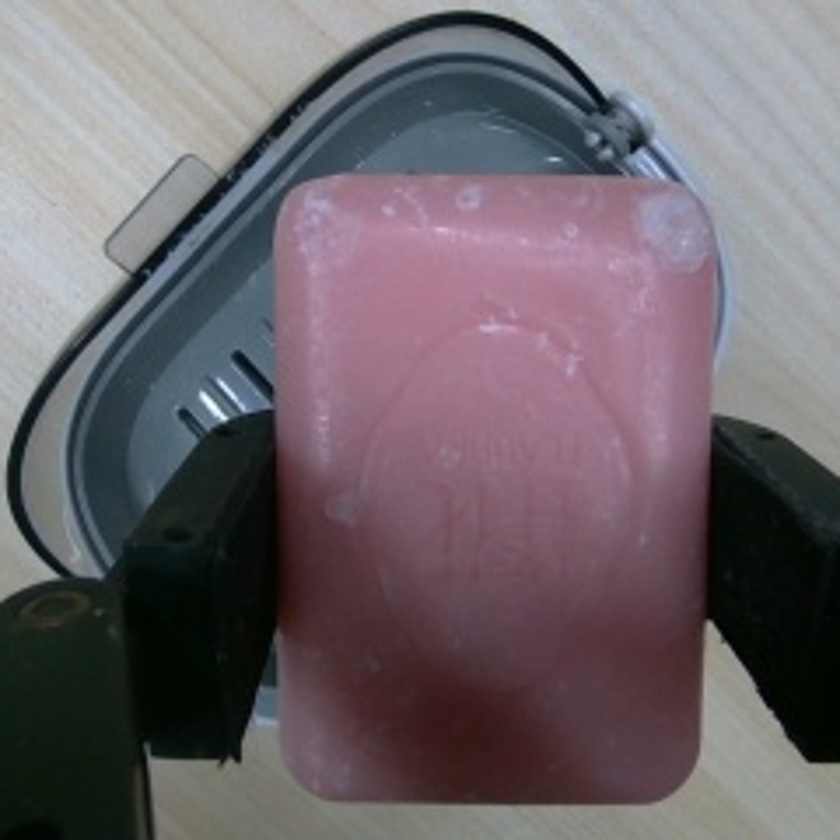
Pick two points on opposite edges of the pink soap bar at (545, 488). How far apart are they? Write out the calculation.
True size ≈ 4.8 cm
Opposite edges: (281, 488), (705, 488)
Apparent size = 705 − 281 = 424 px
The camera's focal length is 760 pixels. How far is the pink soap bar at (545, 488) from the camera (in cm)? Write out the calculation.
Depth = focal length × true size / apparent size = 760 × 4.8 / 424 = 8.6 cm
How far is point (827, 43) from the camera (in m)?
0.169
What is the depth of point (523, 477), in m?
0.083
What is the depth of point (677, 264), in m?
0.081
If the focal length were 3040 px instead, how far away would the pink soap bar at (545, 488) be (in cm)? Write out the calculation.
Depth = focal length × true size / apparent size = 3040 × 4.8 / 424 = 34.4 cm
